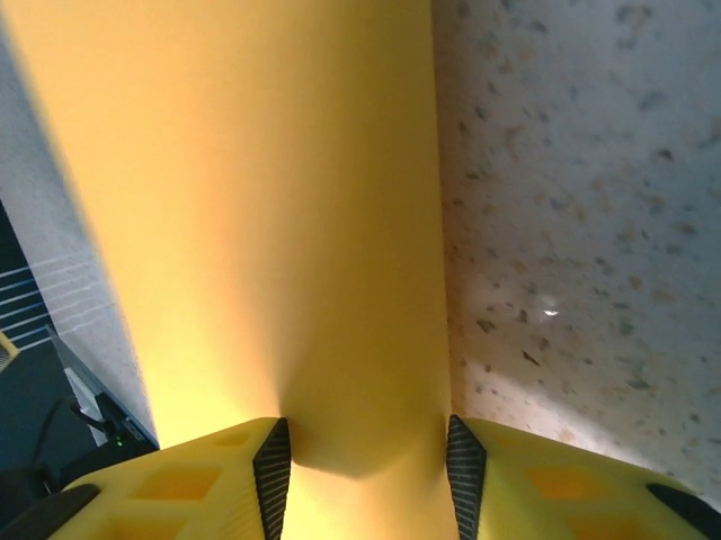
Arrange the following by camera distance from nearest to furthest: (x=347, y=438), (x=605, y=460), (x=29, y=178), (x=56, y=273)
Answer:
(x=605, y=460) < (x=347, y=438) < (x=29, y=178) < (x=56, y=273)

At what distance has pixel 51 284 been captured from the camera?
49.3 centimetres

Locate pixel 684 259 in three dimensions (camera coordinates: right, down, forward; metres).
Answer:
(0.052, -0.002, 0.070)

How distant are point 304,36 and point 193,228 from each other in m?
0.044

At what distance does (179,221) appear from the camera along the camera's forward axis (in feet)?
0.304

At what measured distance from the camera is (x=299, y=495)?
0.104m

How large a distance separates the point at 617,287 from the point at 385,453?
0.188 ft

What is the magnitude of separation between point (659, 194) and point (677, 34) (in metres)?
0.023

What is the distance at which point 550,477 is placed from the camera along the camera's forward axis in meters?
0.068

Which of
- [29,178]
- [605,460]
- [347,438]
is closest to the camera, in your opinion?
[605,460]

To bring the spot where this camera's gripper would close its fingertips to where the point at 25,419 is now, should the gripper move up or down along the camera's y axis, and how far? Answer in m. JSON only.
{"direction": "down", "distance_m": 0.181}

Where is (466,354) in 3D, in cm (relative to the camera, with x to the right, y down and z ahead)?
(2.6, 2.0, 10.9)

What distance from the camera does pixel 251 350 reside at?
95 mm

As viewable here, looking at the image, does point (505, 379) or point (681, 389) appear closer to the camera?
point (681, 389)

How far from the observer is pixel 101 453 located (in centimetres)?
42.7

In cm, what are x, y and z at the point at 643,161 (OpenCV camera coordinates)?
(4.5, -1.8, 6.9)

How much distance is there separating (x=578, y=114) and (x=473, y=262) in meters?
0.037

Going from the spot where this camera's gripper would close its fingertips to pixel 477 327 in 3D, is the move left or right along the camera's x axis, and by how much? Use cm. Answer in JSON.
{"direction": "right", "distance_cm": 2.6}

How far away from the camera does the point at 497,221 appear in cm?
9.0

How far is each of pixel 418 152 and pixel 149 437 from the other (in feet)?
1.457

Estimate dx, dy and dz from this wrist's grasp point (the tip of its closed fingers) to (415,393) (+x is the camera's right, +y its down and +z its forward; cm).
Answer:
(1.0, -0.9, 0.3)

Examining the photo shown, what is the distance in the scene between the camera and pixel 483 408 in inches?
4.40

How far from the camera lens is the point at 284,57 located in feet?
0.240

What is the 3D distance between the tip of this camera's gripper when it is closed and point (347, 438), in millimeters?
5

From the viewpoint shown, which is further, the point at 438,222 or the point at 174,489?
the point at 438,222

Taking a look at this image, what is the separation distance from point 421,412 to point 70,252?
0.377 metres
